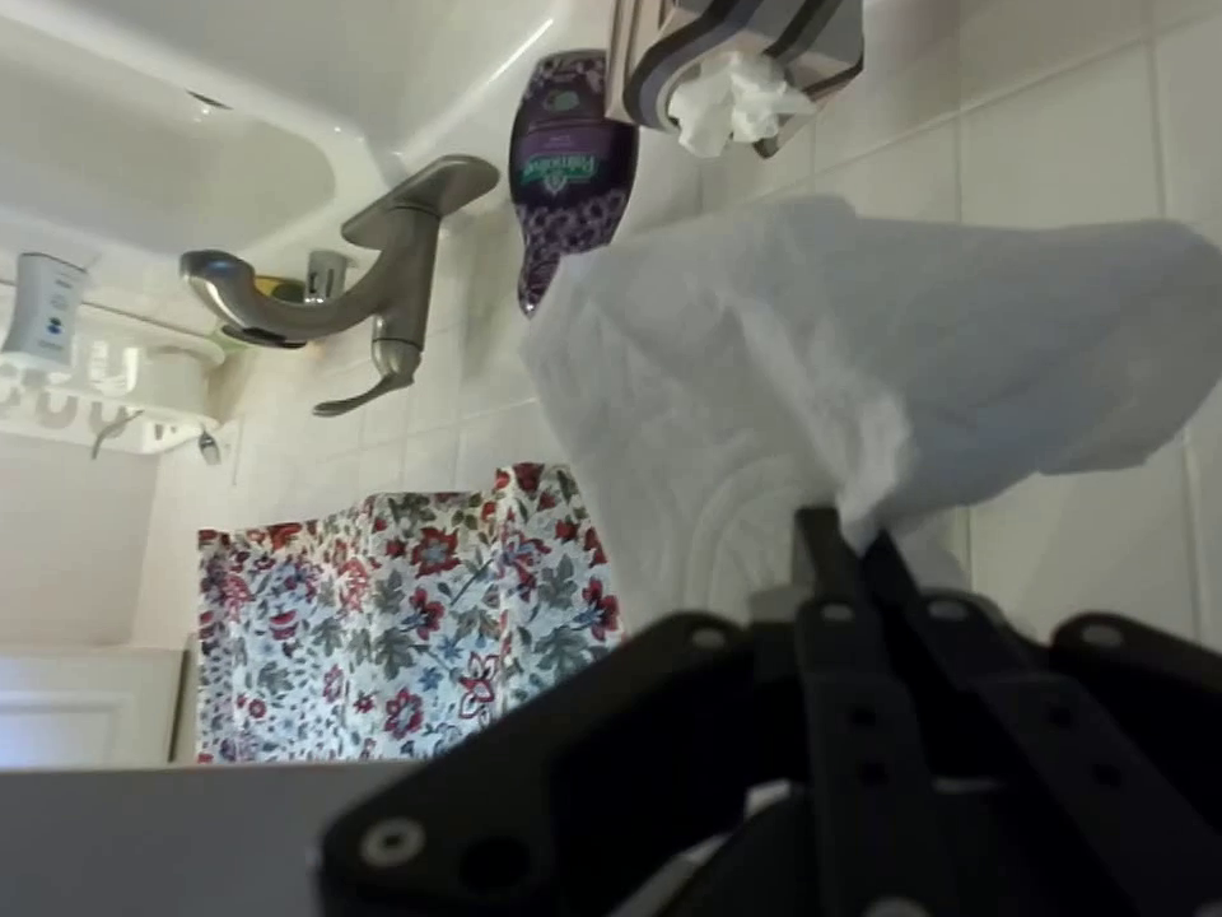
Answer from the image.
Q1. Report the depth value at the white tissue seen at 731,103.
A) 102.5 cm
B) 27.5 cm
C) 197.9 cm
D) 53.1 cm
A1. D

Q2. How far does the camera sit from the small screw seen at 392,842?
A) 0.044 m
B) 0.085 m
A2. B

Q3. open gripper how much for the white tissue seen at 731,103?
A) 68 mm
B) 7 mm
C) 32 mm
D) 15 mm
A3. A

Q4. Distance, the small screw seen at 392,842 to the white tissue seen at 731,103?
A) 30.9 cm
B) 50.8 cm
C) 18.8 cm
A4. B

